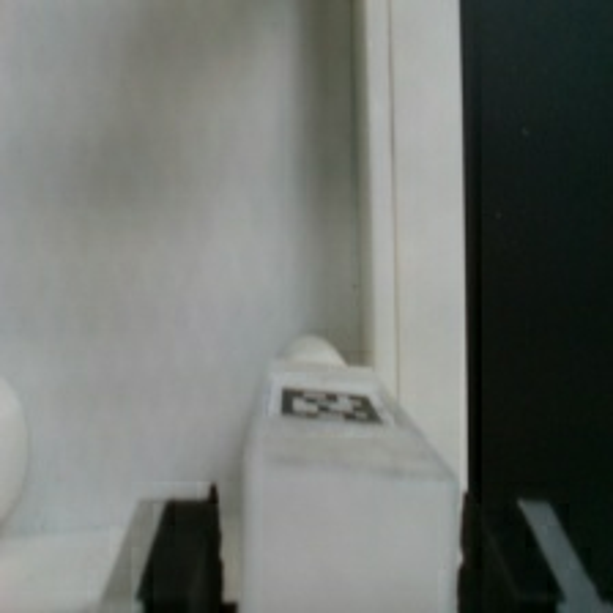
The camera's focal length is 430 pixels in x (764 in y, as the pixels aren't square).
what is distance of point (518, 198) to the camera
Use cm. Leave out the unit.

15.8

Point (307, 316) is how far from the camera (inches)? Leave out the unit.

6.0

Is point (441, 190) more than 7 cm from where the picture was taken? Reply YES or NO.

YES

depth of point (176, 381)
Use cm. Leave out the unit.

15.1

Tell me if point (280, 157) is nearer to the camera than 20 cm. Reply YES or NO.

YES

